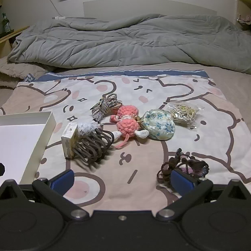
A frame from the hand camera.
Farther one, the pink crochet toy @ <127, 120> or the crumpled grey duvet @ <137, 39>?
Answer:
the crumpled grey duvet
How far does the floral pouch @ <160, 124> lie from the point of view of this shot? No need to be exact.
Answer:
381 millimeters
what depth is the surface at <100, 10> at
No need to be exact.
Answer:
967 millimeters
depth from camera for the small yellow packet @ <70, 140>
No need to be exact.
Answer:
307 millimeters
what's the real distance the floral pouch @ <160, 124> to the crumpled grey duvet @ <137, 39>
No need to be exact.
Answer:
653 millimeters
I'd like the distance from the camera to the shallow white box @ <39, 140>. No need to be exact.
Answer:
349 millimeters
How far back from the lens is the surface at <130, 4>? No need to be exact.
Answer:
921 millimeters
